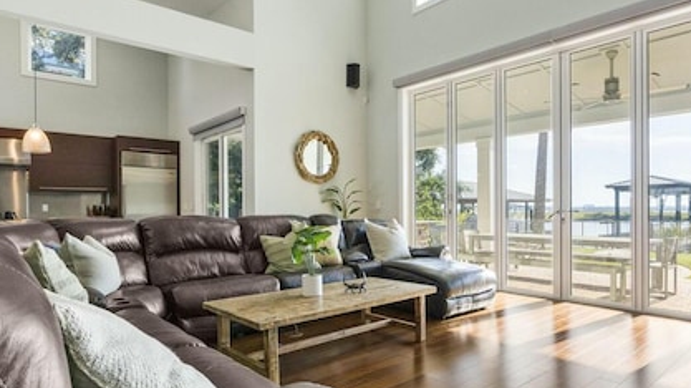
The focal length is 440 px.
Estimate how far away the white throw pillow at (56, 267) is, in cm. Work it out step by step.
Endpoints: (35, 240), (87, 302)
Real span ≈ 37.1 cm
Span in pixels = sqrt((87 - 35)^2 + (302 - 240)^2) = 81 px
Distance = focal length * real span / span in pixels = 440 * 37.1 / 81 = 201.5 cm
